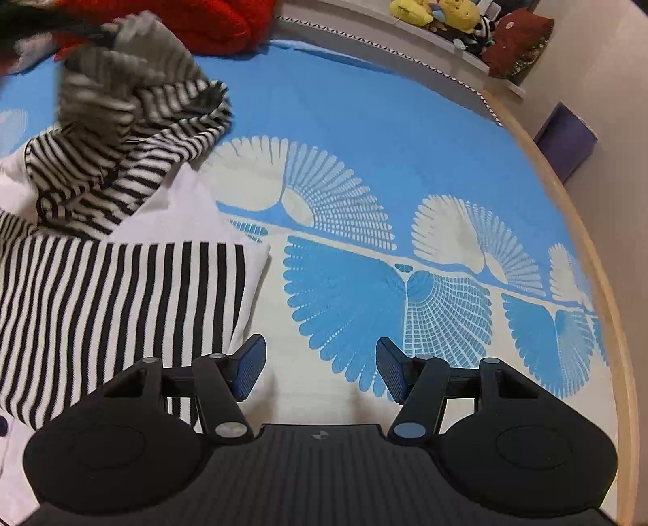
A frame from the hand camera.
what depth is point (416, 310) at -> about 0.316 m
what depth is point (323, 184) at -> about 0.378 m
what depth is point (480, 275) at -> about 0.378 m
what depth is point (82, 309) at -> about 0.205 m
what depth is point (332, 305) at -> about 0.291 m
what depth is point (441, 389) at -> about 0.074 m
